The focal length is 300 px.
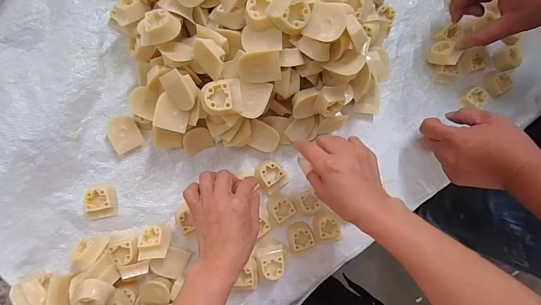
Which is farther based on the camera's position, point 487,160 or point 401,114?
point 401,114

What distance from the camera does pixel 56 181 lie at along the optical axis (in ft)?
1.270

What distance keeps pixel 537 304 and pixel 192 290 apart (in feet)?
0.959

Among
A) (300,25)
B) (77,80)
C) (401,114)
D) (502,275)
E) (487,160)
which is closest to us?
(502,275)

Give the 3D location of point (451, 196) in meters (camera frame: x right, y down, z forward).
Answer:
(0.385, 0.093, 0.633)

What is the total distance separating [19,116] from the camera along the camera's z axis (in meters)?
0.370

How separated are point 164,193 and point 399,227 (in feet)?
0.993

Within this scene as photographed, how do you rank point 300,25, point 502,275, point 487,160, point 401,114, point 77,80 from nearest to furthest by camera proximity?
1. point 502,275
2. point 300,25
3. point 487,160
4. point 77,80
5. point 401,114

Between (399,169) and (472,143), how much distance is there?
0.116 m

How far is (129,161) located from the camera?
415 millimetres

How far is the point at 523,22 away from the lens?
37.3 cm

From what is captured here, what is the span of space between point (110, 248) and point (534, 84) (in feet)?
2.314

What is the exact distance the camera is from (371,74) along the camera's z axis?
0.387 m

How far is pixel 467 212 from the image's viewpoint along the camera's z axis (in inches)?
22.94

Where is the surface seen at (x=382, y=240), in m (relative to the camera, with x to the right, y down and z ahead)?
(0.116, 0.091, 0.308)

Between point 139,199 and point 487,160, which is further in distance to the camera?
point 139,199

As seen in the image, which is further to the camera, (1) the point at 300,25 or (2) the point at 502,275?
(1) the point at 300,25

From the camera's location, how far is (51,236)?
15.38 inches

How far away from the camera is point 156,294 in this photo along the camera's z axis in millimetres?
385

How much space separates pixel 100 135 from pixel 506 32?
560mm

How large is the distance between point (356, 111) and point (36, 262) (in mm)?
482

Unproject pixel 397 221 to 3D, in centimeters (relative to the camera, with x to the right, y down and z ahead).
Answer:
(12.8, 7.0, 30.1)

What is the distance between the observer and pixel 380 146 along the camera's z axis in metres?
0.461
